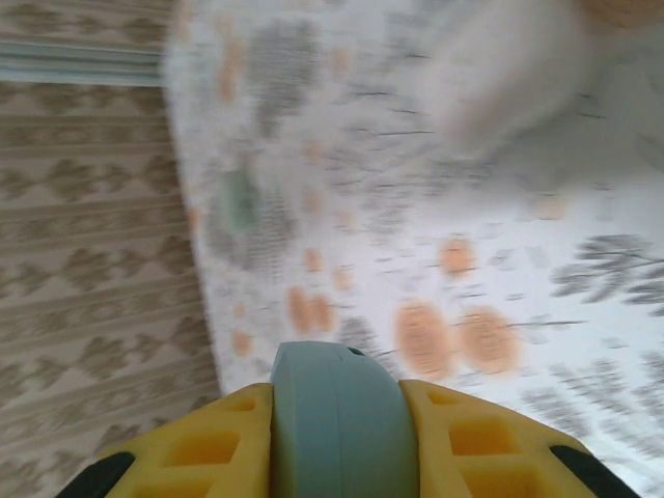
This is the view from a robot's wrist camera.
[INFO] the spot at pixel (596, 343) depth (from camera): 13.3cm
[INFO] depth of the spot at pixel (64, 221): 62.3cm
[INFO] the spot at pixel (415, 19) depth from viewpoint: 17.7cm
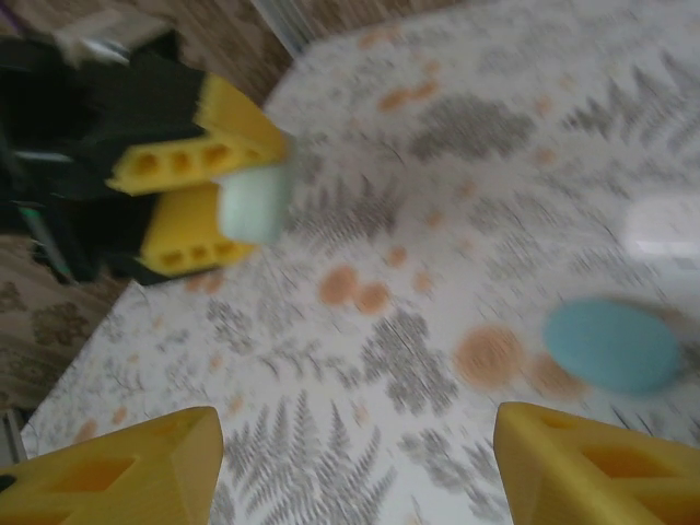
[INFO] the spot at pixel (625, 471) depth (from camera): 7.2cm
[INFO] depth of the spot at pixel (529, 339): 25.4cm
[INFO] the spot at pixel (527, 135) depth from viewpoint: 34.3cm
